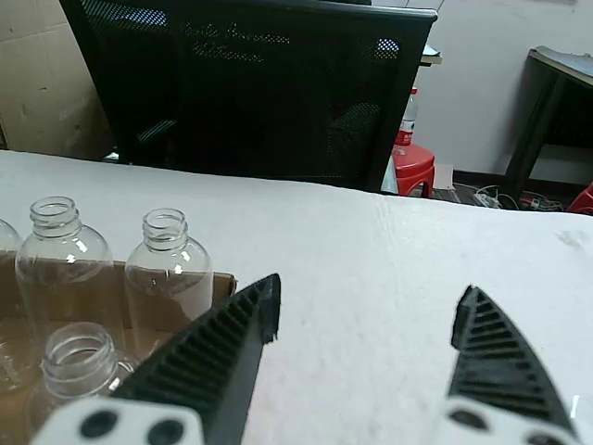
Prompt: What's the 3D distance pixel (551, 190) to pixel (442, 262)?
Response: 211 cm.

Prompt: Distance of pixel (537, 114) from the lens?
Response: 191 cm.

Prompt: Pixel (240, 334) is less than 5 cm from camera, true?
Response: No.

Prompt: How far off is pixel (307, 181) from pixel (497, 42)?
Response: 163 cm.

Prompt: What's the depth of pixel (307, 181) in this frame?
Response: 66 cm.

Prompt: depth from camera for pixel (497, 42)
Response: 185 cm.

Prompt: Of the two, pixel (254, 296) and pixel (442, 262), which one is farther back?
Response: Pixel (442, 262).

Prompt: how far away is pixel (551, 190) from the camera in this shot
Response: 214 cm.

